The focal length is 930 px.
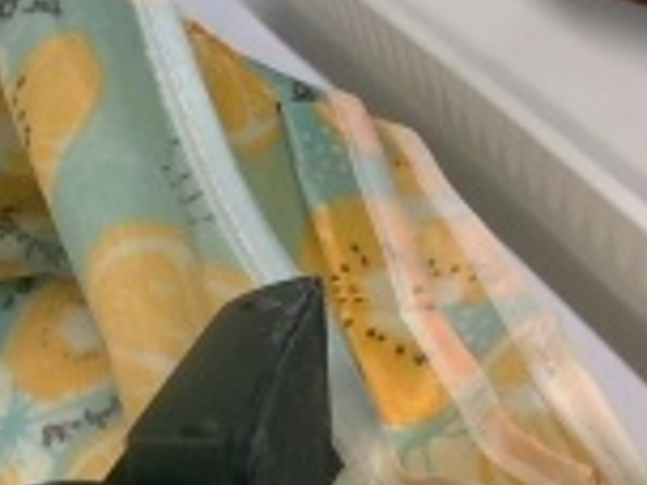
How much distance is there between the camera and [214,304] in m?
0.152

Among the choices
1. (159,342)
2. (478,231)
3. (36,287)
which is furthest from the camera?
(36,287)

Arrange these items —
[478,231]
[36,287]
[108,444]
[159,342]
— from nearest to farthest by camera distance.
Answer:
[159,342]
[478,231]
[108,444]
[36,287]

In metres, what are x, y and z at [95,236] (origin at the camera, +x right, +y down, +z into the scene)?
(-0.034, -0.001, 0.151)

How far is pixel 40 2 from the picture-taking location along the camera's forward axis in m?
0.160

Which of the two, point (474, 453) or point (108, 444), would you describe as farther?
point (108, 444)

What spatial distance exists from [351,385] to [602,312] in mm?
70

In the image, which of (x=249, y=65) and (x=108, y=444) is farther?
(x=108, y=444)

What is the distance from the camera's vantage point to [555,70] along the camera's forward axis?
256 millimetres

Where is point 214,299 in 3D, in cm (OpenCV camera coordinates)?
(-1.6, 0.9, 15.2)

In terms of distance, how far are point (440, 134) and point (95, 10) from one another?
11.2 centimetres

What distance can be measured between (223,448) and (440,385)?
0.310 ft

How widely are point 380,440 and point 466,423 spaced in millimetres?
16

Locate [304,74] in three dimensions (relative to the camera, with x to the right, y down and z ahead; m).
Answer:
(-0.004, -0.051, 0.295)

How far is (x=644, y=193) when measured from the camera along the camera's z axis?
21.9cm

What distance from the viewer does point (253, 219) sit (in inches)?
6.21

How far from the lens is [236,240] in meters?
0.155

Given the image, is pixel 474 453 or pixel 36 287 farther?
pixel 36 287

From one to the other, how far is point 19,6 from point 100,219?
0.120 ft

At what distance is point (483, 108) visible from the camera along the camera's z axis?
8.28 inches

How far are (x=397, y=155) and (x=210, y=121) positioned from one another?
0.052 meters

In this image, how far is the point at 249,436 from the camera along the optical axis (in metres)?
0.074

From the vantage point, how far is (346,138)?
191 mm
